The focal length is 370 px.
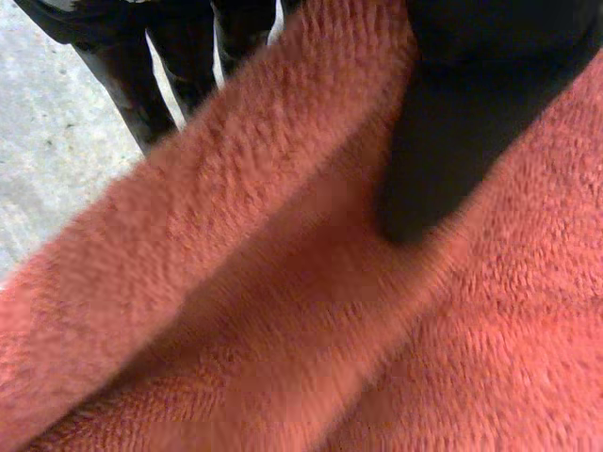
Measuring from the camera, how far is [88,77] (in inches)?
22.39

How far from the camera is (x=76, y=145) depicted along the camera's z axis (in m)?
0.56

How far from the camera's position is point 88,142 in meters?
0.57

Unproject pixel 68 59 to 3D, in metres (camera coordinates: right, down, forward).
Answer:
(-0.350, -0.253, 0.547)

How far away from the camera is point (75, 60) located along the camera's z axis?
0.56 metres

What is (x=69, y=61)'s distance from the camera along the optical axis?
21.59 inches

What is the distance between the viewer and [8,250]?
496 millimetres

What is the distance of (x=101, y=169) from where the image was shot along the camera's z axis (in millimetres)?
588

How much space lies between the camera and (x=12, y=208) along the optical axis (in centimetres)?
49.9

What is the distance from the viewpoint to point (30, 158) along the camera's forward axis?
0.51 m
